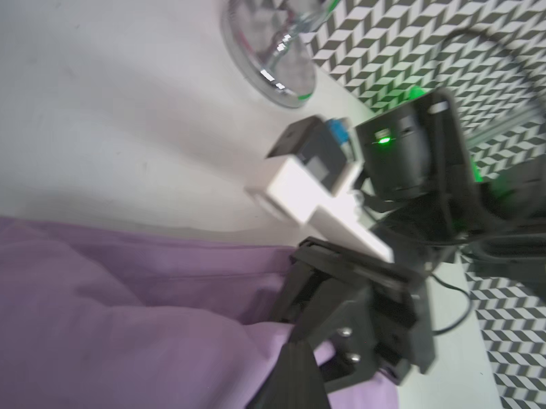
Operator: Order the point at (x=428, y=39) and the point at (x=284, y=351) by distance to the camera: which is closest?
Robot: the point at (x=284, y=351)
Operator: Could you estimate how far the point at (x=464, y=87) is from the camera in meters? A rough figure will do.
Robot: 0.55 meters
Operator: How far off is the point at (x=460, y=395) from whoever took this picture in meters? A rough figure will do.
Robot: 0.41 meters
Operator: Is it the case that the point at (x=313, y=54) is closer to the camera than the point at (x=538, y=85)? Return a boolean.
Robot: true
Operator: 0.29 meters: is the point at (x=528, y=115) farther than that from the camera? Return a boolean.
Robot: true
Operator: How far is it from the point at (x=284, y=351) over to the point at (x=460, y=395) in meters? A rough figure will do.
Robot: 0.56 meters
